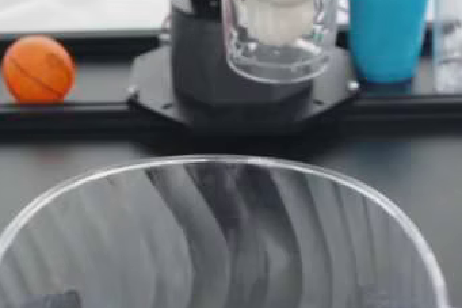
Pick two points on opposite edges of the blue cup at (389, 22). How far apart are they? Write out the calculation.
Physical span ≈ 6.5 cm
Opposite edges: (349, 23), (424, 22)
Apparent span = √((424 - 349)² + (23 - 22)²) = 75 px
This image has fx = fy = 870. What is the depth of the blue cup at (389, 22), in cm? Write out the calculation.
Depth = focal length · physical span / apparent span = 870 · 6.5 / 75 = 75.4 cm
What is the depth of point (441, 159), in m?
0.673
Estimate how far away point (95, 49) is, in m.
0.857
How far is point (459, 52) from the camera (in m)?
0.763
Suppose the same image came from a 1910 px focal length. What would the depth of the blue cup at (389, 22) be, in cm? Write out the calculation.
Depth = focal length · physical span / apparent span = 1910 · 6.5 / 75 = 165.5 cm
